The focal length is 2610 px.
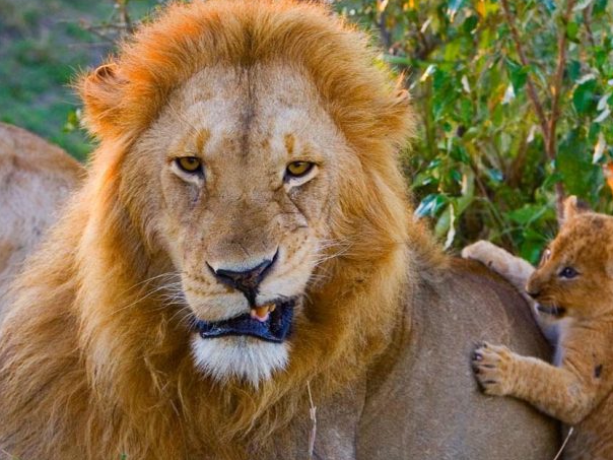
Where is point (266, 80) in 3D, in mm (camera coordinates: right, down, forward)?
(-99, -367, 6428)

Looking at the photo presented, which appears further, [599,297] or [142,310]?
[599,297]

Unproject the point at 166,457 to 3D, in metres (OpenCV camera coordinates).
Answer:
(-0.36, 0.59, 6.75)

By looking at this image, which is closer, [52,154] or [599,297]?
[599,297]

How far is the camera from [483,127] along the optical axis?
976 cm

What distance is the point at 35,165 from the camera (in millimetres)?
10415

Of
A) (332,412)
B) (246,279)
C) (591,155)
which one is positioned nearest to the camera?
(246,279)

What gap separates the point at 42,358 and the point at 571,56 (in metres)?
3.84

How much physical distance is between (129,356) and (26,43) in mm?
14248

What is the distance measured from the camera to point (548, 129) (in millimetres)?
9692

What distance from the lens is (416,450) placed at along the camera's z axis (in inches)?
282

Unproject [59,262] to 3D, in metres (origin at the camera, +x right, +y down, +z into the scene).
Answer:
(-0.68, 0.09, 7.20)

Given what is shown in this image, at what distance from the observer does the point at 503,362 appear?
7.48 m

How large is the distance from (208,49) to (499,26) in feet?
8.39

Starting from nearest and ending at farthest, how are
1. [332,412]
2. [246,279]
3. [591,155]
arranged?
1. [246,279]
2. [332,412]
3. [591,155]

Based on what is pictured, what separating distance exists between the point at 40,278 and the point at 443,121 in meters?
2.39

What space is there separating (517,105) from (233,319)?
4829 mm

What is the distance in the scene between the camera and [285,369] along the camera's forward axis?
6.47 meters

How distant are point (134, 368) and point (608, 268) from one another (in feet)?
6.39

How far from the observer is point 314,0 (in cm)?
831

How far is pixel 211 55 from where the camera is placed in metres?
6.53

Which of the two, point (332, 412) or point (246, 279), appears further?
point (332, 412)

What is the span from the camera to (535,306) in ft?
27.0
